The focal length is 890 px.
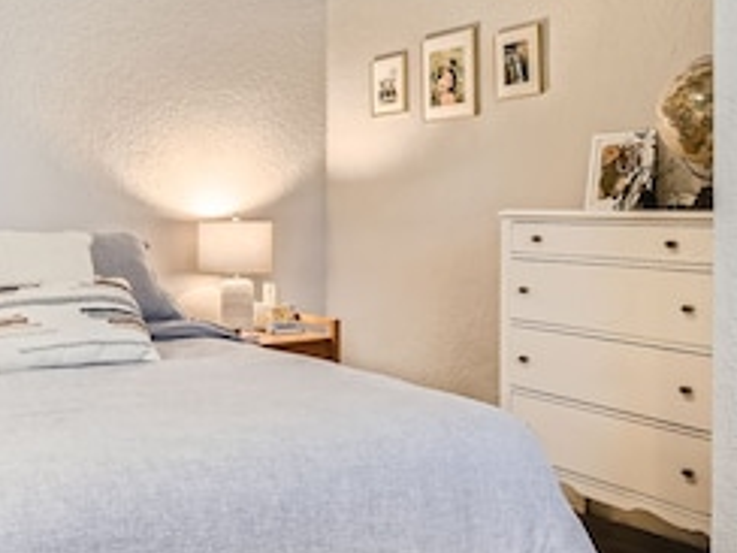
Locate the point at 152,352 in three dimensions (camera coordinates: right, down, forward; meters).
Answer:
(-0.63, 0.21, 2.50)

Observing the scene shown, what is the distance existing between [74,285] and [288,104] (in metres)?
1.87

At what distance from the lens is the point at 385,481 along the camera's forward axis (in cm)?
172

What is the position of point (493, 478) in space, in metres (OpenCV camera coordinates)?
(0.24, 0.40, 1.88)

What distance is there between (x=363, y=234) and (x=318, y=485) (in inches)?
105

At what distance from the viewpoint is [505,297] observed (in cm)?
316

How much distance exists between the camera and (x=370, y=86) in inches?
163

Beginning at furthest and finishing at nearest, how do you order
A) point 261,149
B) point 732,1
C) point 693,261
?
point 261,149 → point 693,261 → point 732,1

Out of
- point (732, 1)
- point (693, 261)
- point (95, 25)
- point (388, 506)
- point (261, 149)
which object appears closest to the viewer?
point (388, 506)

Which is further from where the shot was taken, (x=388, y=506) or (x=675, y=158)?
(x=675, y=158)

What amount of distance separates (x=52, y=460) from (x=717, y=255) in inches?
61.1

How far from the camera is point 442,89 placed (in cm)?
383

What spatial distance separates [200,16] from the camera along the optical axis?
383cm

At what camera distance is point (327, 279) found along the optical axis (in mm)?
4434

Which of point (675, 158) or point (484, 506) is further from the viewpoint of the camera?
point (675, 158)

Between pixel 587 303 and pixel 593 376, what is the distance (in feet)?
0.73

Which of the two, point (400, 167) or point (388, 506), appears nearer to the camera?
point (388, 506)

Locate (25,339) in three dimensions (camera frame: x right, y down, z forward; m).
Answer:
(-0.92, 0.17, 2.27)

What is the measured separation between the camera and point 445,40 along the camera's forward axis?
3801mm

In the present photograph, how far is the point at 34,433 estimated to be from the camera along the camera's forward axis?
162 cm

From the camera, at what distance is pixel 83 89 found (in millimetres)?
3442

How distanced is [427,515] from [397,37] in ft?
8.90

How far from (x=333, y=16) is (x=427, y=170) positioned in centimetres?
99
